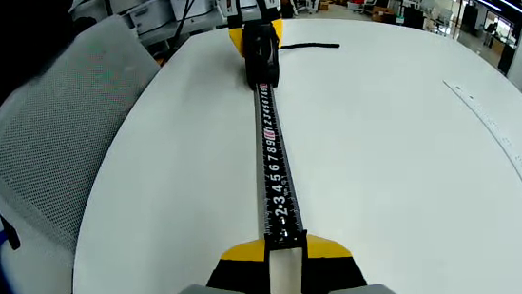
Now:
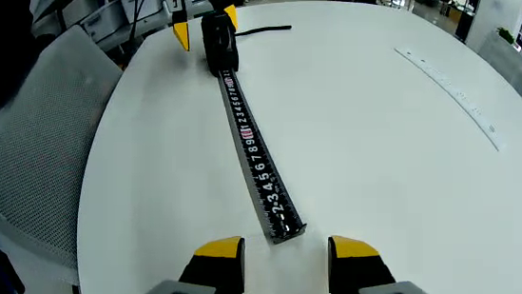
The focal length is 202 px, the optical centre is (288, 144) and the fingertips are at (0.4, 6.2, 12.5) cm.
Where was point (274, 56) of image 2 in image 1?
[317, 73]
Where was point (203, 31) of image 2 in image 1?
[244, 40]
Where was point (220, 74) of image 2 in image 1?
[256, 87]
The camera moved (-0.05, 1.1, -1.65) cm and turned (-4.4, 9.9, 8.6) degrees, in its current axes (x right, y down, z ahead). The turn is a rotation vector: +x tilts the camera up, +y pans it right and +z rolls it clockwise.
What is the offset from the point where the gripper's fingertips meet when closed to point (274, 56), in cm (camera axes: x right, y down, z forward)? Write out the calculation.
Same point in image 1: (317, 73)
Lens distortion: small
Without the rotation = (317, 73) rotated by (4.4, -9.9, -8.6) degrees = (270, 54)
Parallax in x = 270 - 274 = -4 px, too small to triangulate
Depth by eye ≈ 29.9 cm
Right of the camera ≈ -2.2 cm
Down from the camera ≈ -14.0 cm
Offset = (right, down, depth) - fingertips = (-2.2, -14.0, 29.9) - (0.4, 6.2, 12.5) = (-2.6, -20.2, 17.4) cm
Between the fingers? no
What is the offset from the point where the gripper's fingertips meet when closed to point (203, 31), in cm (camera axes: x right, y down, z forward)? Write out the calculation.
Same point in image 1: (244, 40)
Lens distortion: too large to triangulate
Depth by eye ≈ 22.8 cm
Right of the camera ≈ -11.6 cm
Down from the camera ≈ -15.5 cm
Offset = (right, down, depth) - fingertips = (-11.6, -15.5, 22.8) - (0.4, 6.2, 12.5) = (-12.0, -21.7, 10.3) cm
Between the fingers? no
